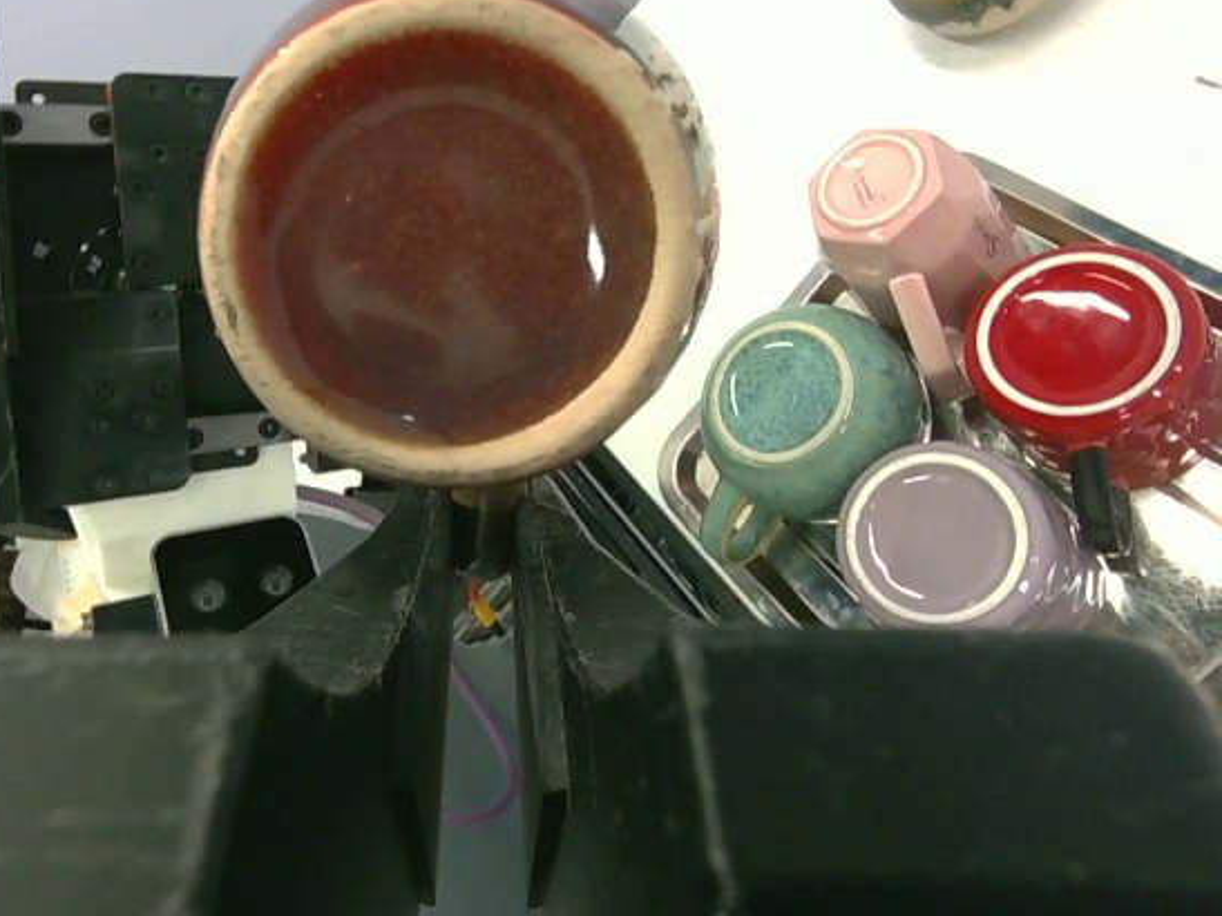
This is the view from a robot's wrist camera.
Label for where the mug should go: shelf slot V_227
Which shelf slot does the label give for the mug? Shelf slot V_227
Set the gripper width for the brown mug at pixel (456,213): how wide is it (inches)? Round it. ~2 inches
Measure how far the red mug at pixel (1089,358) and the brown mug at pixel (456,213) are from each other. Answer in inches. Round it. ~13 inches
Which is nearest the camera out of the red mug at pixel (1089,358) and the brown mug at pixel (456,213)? the brown mug
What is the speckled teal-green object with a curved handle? It is an upside-down mug.
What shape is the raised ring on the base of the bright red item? The ring is round.
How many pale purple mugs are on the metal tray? There is one pale purple mug on the tray.
